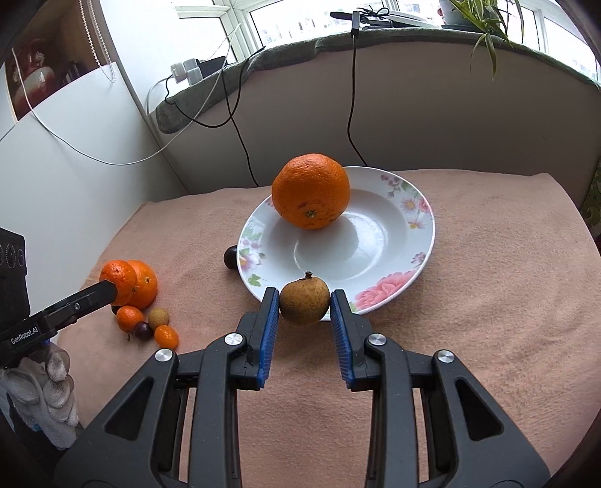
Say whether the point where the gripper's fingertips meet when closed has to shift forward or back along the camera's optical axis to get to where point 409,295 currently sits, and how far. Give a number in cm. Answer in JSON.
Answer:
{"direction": "forward", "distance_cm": 3.5}

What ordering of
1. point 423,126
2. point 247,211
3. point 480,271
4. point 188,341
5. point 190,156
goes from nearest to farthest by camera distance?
point 480,271 < point 188,341 < point 247,211 < point 423,126 < point 190,156

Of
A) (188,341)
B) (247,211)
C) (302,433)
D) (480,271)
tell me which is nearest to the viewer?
(302,433)

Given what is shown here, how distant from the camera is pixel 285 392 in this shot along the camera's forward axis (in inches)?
5.45

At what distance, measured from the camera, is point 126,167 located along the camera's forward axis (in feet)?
1.393

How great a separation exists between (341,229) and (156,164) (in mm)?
546

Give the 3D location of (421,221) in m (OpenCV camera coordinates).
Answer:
(0.101, -0.013, 0.176)

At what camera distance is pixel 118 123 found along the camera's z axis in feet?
1.236

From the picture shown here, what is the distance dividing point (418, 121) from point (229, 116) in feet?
1.180

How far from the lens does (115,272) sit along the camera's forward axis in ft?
0.474

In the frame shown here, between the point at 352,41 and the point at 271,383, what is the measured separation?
441mm

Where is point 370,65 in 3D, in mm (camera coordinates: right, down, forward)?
(110, -275, 283)

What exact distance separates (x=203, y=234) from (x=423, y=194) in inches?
11.34

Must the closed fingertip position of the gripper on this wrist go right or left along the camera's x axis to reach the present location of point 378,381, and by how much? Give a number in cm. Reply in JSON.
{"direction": "right", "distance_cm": 2.4}

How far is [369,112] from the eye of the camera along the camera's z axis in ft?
1.122

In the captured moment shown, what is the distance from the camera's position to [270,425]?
12.1 centimetres

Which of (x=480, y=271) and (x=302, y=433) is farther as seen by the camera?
(x=480, y=271)

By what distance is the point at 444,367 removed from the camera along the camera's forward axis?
58 mm

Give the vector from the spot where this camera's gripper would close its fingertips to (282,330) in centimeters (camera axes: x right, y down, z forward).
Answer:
(-1.7, 4.0, 4.9)

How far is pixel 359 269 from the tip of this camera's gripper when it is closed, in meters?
0.079

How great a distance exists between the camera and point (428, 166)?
380 millimetres

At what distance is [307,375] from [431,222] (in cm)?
15.1

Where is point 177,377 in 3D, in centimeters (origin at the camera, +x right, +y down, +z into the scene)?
(-4.3, 4.8, 6.0)

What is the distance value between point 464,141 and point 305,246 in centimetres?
36.1

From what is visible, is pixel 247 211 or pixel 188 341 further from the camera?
pixel 247 211

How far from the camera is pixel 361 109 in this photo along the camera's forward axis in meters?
0.342
